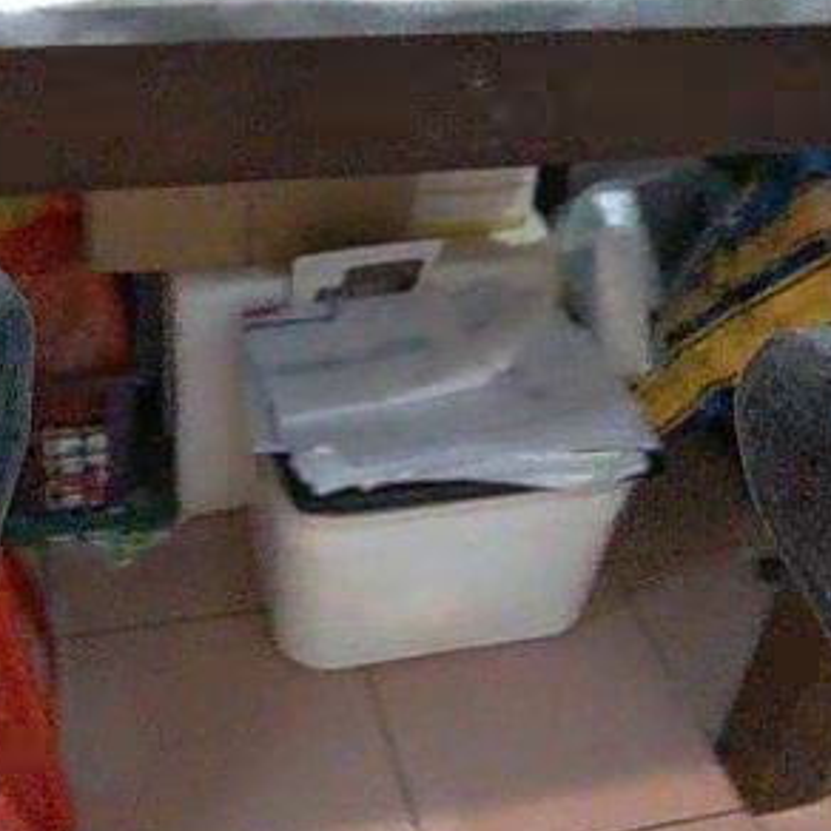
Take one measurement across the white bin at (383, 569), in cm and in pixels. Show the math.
True size ≈ 29.3 cm
Edge pixels: (260, 563), (589, 581)
Size in pixels = √((589 − 260)² + (581 − 563)²) = 329 px
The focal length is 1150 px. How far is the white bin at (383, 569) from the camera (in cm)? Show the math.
Distance = focal length × true size / size in pixels = 1150 × 29.3 / 329 = 102.4 cm
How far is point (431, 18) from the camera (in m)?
0.451
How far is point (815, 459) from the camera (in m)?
0.094
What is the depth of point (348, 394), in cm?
95.1
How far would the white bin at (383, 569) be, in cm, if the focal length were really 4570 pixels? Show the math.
Distance = focal length × true size / size in pixels = 4570 × 29.3 / 329 = 407.0 cm
